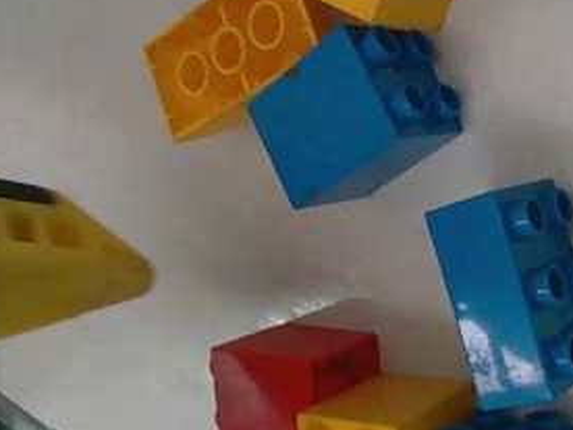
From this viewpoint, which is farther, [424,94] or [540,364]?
[424,94]

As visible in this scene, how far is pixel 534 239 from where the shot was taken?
0.181 m

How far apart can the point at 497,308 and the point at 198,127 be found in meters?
0.111

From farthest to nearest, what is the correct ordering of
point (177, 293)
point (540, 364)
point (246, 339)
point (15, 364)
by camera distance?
point (15, 364) > point (177, 293) > point (246, 339) > point (540, 364)

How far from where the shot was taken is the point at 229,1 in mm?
234

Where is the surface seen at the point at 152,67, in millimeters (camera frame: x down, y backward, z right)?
(-45, -256, -40)

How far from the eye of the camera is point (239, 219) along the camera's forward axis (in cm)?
27.2

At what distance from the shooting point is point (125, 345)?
324mm

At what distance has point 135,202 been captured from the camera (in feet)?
1.009

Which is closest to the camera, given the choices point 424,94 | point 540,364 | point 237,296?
point 540,364

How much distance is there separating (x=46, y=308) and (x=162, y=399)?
0.083 metres

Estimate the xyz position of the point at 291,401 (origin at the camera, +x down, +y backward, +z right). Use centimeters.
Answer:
(5.1, -22.4, 0.2)

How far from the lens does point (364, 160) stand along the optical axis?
19.7cm

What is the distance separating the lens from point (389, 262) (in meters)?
0.234

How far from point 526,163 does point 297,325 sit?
0.094 meters

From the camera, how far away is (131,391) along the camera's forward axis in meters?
0.326

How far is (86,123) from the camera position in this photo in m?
0.321

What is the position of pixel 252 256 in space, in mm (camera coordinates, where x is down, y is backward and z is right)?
(14, -271, -11)

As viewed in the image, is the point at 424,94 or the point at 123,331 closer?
the point at 424,94

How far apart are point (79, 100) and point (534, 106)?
18.7 centimetres

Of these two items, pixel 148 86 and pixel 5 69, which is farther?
pixel 5 69

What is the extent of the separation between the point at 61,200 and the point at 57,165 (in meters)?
0.099

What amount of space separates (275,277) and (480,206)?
102mm
